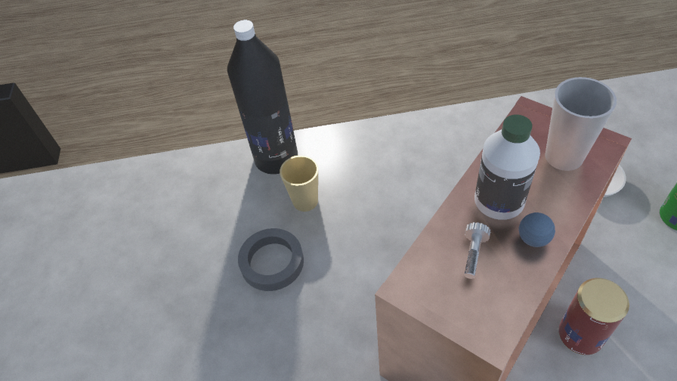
200 cm — is the bottle @ x=261, y=100 closer than that to the camera?
Options: Yes | No
Yes
What distance is there between the cup @ x=574, y=128 and point x=478, y=60?
Options: 470.5 cm | 193.2 cm | 123.8 cm | 301.5 cm
193.2 cm
In this photo, does the cup @ x=574, y=128 lie less than 42 cm from the point the shot was taken from?
Options: Yes | No
No
How far back from the lens is the ball @ x=536, y=229?
Options: 64.2 cm | 133.6 cm
64.2 cm
Which is at a greater distance from the camera, point x=102, y=181 or point x=478, y=60?
Options: point x=478, y=60 | point x=102, y=181
point x=478, y=60
how far away is point x=601, y=340 from the camera in this shot
Options: 156.7 cm | 80.4 cm
80.4 cm
